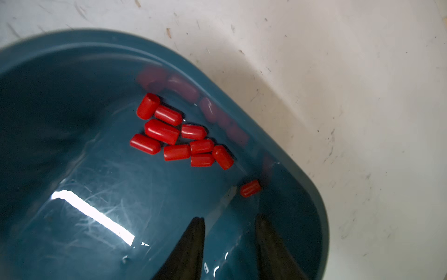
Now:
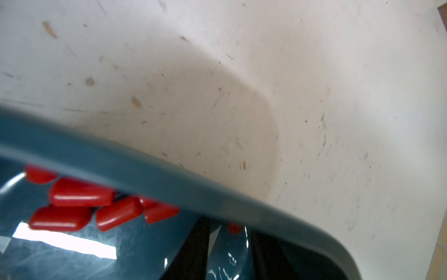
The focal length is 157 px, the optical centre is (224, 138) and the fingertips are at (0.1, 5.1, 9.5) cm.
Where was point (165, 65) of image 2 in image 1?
[225, 66]
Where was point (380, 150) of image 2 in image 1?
[384, 176]
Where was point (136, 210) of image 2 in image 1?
[187, 153]
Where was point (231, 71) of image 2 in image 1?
[267, 79]
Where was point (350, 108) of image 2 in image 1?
[358, 130]
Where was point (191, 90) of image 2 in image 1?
[238, 86]
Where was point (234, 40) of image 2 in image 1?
[274, 59]
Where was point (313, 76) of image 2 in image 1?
[329, 97]
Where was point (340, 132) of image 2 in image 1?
[346, 148]
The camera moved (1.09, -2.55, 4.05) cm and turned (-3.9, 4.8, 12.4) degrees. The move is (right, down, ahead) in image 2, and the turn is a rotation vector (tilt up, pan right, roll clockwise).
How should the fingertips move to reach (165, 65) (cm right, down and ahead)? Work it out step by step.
Same point in image 1: (225, 66)
Lens distortion: small, but non-square pixels can throw off triangulation
Depth by eye ≈ 9.1 cm
Right of the camera ≈ -3.5 cm
Down from the camera ≈ -3.9 cm
Offset = (right, down, depth) - fingertips = (-3.5, -3.9, 9.1) - (0.1, 5.1, 9.5) = (-3.6, -9.0, -0.4) cm
Between the fingers? no
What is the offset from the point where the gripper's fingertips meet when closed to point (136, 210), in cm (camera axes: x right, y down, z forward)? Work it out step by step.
Same point in image 1: (187, 153)
Lens distortion: small
Corrected for the turn = (187, 153) rotated by (3.9, -4.8, -12.4) degrees = (176, 152)
Parallax in y = 152 - 210 = -58 px
Pixels from centre = 152 - 138 = 14 px
Depth = (focal length · move down - pixels from centre · move ahead) / parallax = (157 · (-2.55) - 14 · 4.05) / (-58) = (-400.35 - 56.7) / (-58) = -457.05 / (-58) = 7.9 cm
Right of the camera ≈ -4.5 cm
Down from the camera ≈ 3.4 cm
Offset = (right, down, depth) - fingertips = (-4.5, 3.4, 7.9) - (0.1, 5.1, 9.5) = (-4.6, -1.7, -1.6) cm
Between the fingers? no
